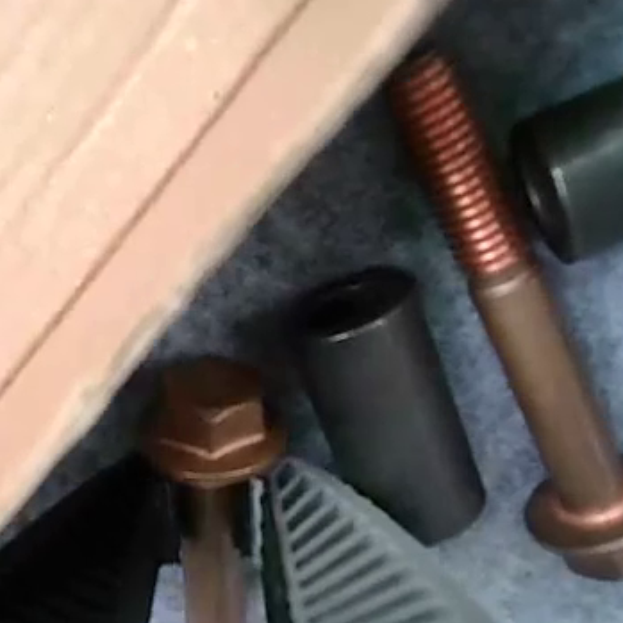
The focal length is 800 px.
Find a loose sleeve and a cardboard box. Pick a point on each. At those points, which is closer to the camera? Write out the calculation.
Loose sleeve: pixel (382, 402), depth ≈ 10.1 cm
Cardboard box: pixel (206, 250), depth ≈ 5.4 cm
Comparison: 5.4 < 10.1
Closer to the camera: cardboard box
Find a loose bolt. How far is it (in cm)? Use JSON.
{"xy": [525, 320], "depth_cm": 10.3}
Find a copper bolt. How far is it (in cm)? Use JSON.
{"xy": [213, 431], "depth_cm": 10.4}
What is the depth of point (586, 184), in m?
0.089
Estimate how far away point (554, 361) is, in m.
0.104
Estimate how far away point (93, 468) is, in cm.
12.5
